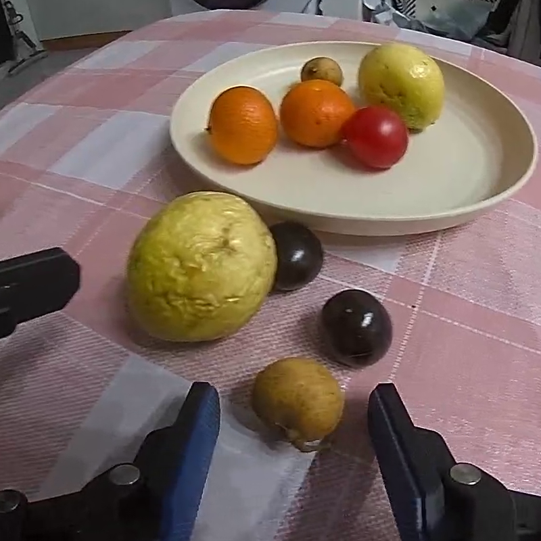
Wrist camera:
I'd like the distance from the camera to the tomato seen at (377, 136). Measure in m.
Depth: 0.180 metres.

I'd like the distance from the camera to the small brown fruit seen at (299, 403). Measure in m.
Depth: 0.108 metres.

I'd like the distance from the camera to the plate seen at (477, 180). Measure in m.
Depth: 0.190 metres.

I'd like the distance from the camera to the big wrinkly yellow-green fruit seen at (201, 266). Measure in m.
Depth: 0.114 metres.

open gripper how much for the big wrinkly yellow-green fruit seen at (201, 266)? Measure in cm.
4.7 centimetres

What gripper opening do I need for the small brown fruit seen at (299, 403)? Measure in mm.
Somewhere near 26 millimetres.

